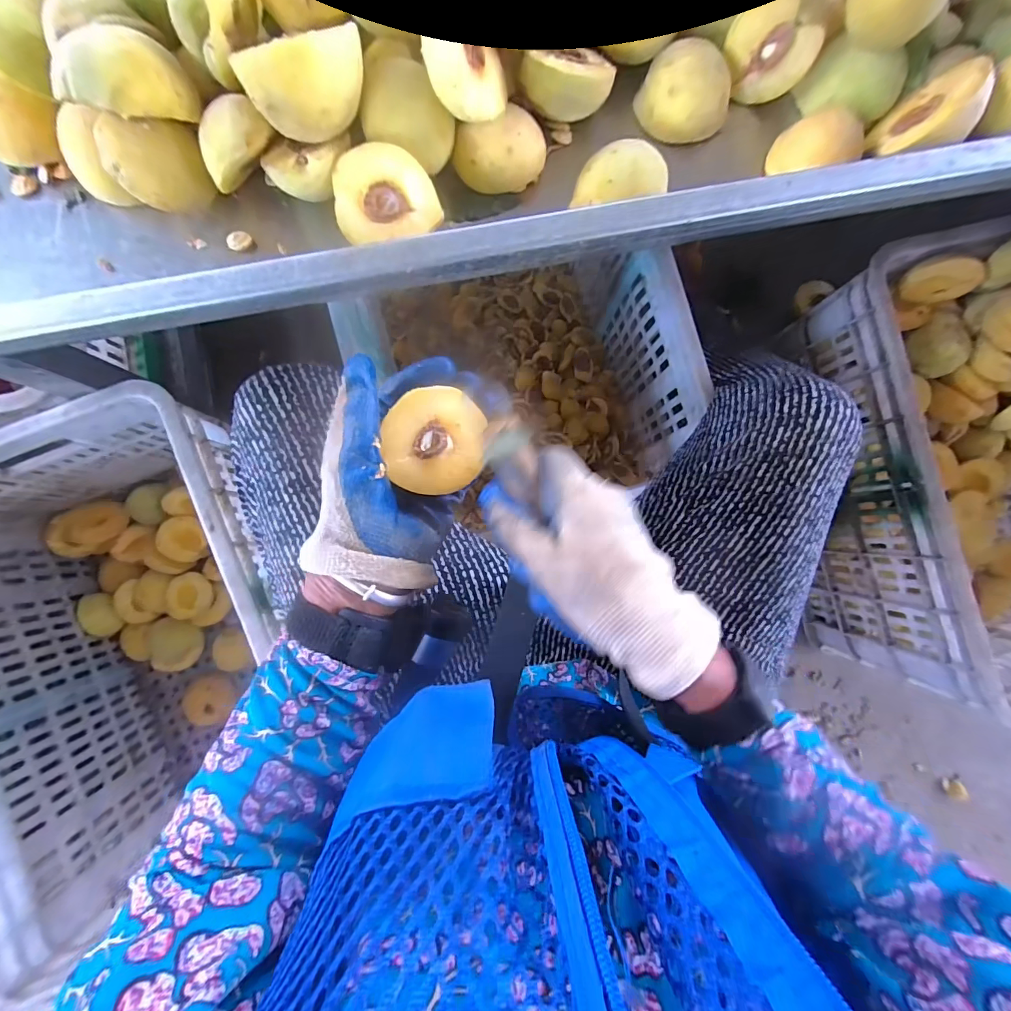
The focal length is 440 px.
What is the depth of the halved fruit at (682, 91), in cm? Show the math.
Edges: (682, 38), (682, 145)
Physical size ≈ 7.9 cm
Size in pixels = 145 - 38 = 107 px
Depth = focal length × physical size / size in pixels = 440 × 7.9 / 107 = 32.5 cm
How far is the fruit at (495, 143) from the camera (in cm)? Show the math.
Edges: (454, 148), (547, 148)
Physical size ≈ 6.6 cm
Size in pixels = 547 - 454 = 93 px
Depth = focal length × physical size / size in pixels = 440 × 6.6 / 93 = 31.2 cm
